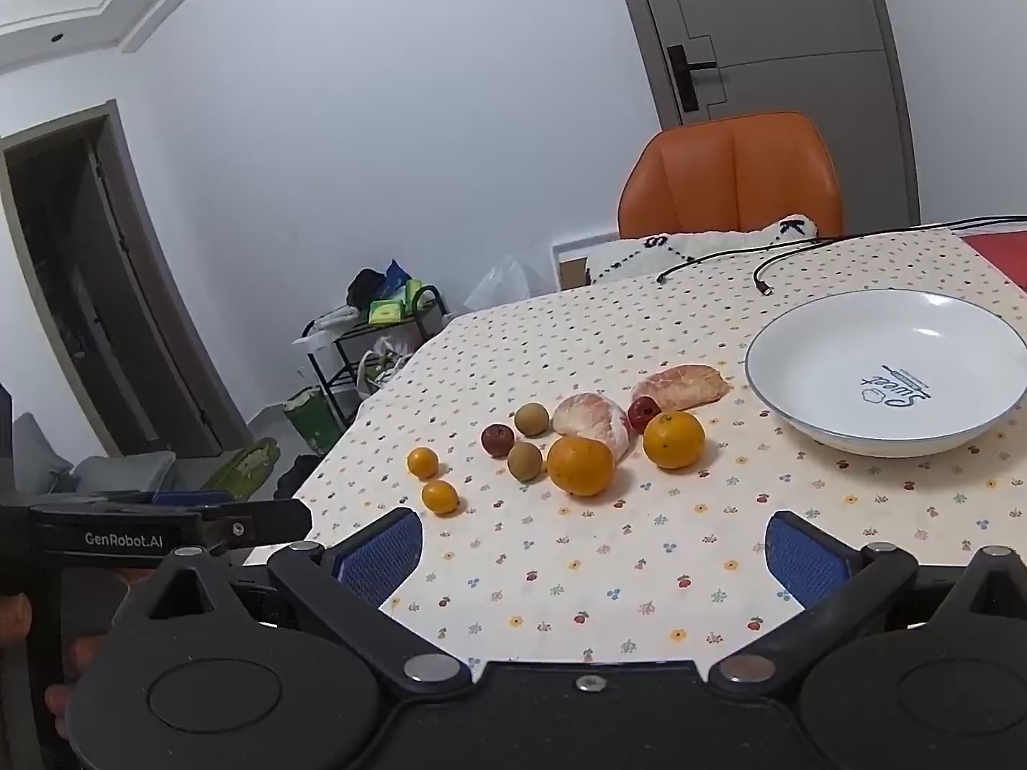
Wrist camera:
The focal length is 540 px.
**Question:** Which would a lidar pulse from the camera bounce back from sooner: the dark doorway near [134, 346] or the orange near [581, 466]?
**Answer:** the orange

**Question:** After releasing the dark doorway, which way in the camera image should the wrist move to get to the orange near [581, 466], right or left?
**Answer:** right

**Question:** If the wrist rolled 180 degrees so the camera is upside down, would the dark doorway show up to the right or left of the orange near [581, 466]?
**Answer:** right

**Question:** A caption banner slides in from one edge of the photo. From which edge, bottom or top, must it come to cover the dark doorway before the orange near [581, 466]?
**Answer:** top

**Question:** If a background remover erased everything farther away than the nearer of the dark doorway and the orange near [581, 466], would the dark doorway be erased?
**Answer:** yes

